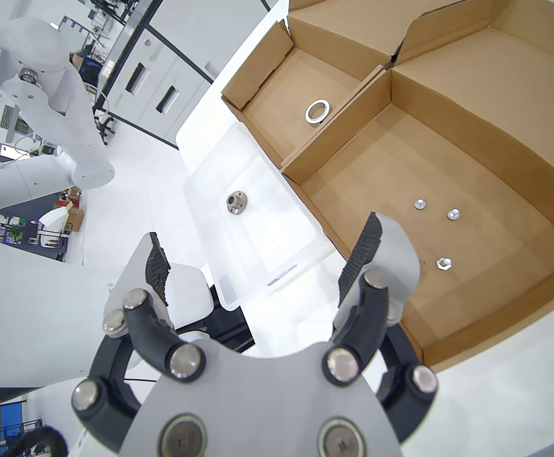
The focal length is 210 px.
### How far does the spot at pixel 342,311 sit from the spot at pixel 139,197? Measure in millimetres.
2994 mm

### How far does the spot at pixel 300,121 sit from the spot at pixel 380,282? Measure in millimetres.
427 mm

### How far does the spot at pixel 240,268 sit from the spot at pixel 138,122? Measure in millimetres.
878 mm

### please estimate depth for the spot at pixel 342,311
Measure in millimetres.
81 mm

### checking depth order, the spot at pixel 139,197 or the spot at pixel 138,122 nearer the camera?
the spot at pixel 138,122

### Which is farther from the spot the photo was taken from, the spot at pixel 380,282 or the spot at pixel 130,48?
the spot at pixel 130,48

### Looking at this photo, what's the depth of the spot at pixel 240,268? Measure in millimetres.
435 mm

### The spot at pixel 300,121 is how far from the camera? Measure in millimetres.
431 mm

